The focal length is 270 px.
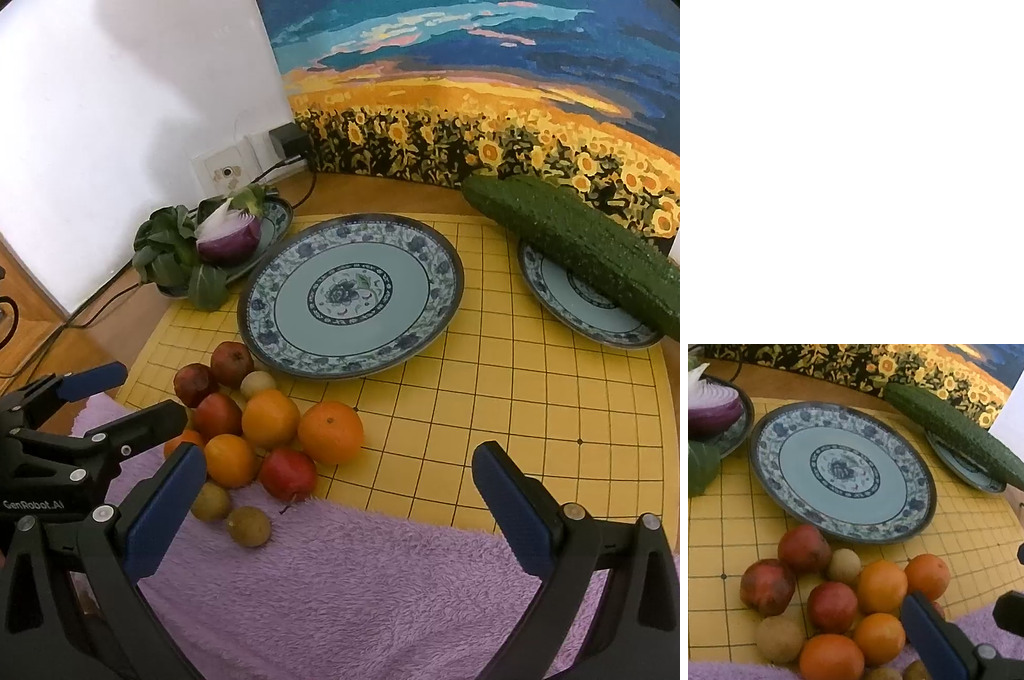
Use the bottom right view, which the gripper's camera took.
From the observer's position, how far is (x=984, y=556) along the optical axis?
0.865ft

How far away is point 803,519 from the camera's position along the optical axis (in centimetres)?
17.9

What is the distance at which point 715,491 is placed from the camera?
0.19m

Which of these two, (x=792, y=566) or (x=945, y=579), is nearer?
(x=792, y=566)

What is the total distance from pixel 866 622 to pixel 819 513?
0.297 feet

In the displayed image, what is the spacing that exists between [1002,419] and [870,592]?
0.43 meters

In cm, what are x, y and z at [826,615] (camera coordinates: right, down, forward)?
(-1.4, 5.6, 13.9)

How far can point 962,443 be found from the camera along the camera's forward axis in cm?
32.6

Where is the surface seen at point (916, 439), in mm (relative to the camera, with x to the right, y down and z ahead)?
(85, -96, 352)

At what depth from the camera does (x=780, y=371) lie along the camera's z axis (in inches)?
14.09

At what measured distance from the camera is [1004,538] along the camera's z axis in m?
0.30

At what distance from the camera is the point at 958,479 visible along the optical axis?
1.088ft

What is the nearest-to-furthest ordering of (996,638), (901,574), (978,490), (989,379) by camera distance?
(901,574), (996,638), (978,490), (989,379)

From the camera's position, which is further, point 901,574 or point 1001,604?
point 901,574

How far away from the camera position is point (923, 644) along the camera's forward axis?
0.299 ft

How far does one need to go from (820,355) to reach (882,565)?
1.052ft

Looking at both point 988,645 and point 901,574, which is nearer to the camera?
point 988,645

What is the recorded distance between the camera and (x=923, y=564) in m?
0.18

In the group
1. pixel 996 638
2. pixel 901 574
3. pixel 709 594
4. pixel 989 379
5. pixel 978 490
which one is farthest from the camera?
pixel 989 379

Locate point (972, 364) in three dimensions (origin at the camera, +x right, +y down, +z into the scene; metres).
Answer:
(0.197, -0.222, 0.353)

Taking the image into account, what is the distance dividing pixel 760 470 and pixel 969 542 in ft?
0.71

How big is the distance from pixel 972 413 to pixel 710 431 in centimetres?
41.2

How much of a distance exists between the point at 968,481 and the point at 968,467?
55 mm
